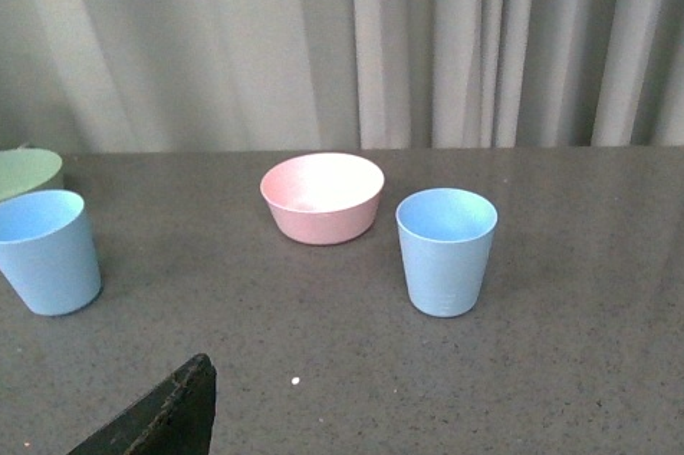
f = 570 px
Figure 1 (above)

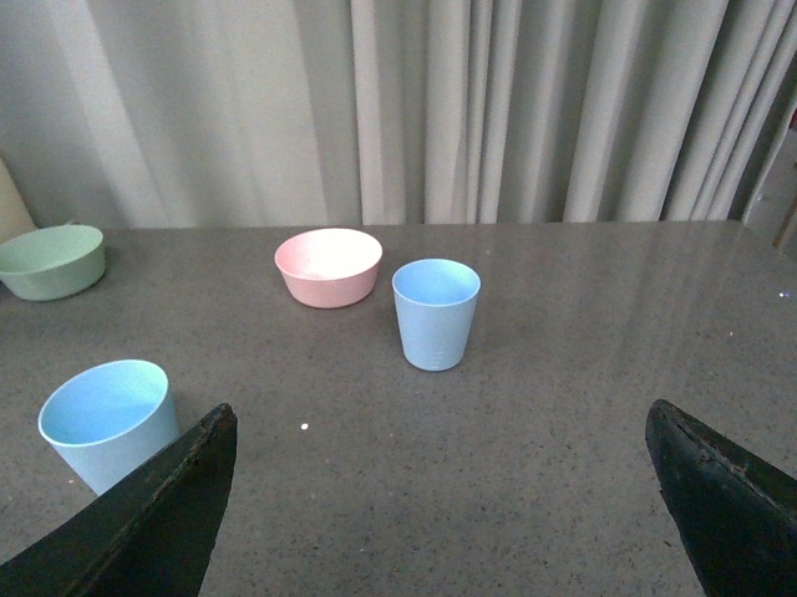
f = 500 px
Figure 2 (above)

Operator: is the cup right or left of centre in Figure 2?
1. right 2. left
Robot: 2
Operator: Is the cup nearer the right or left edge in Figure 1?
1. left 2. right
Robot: 2
